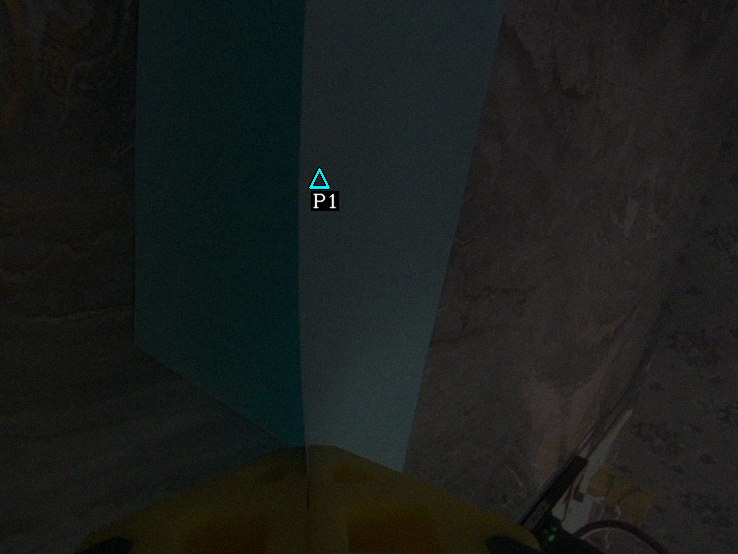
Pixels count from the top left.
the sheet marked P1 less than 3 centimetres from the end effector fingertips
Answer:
no
